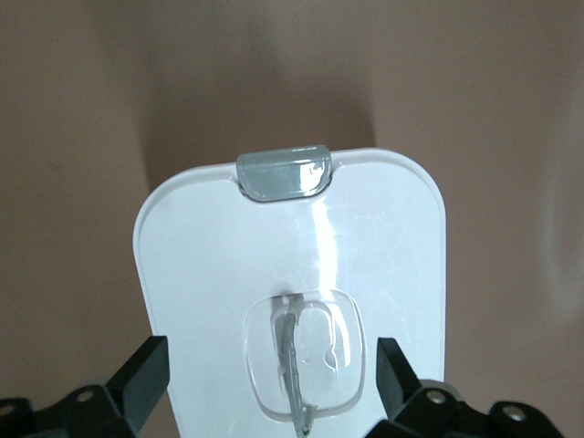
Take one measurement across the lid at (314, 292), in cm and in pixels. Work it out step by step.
Real size: about 23.7 cm
Edge pixels: (143, 292), (444, 292)
Size in the image = 444 - 143 = 301 px
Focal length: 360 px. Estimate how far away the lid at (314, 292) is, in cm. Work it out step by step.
Distance from the camera = focal length * real size / size in the image = 360 * 23.7 / 301 = 28.3 cm
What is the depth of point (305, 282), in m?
0.272
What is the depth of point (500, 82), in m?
0.386
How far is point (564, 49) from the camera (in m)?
0.382
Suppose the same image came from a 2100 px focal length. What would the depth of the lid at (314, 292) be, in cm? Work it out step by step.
Distance from the camera = focal length * real size / size in the image = 2100 * 23.7 / 301 = 165.3 cm
